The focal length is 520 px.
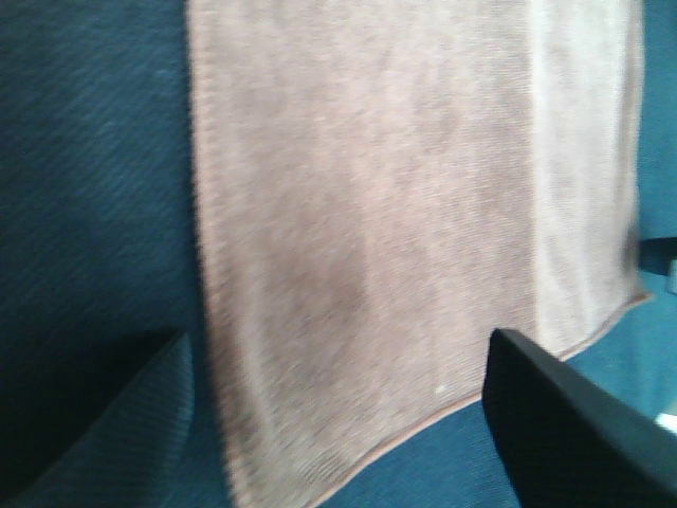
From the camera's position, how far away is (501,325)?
0.210 m

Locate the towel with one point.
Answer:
(413, 212)

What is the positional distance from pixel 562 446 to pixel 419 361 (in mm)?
90

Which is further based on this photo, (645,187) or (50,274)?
(645,187)

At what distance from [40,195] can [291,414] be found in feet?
0.265

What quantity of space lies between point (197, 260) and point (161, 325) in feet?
0.053

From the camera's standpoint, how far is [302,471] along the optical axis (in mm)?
142

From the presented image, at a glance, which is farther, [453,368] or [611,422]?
[453,368]

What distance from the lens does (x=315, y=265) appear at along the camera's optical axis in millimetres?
143

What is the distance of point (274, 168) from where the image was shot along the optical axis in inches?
5.24

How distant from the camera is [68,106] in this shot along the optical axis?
101mm

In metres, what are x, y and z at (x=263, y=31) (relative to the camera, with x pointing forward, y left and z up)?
(0.129, 0.018, 0.049)

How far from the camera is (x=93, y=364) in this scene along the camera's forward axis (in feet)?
0.350

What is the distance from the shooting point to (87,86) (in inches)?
4.05

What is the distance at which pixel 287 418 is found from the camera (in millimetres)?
138

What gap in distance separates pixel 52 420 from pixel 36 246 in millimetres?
34

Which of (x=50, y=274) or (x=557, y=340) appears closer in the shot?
(x=50, y=274)

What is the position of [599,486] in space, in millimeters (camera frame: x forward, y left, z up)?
(75, -37, -36)
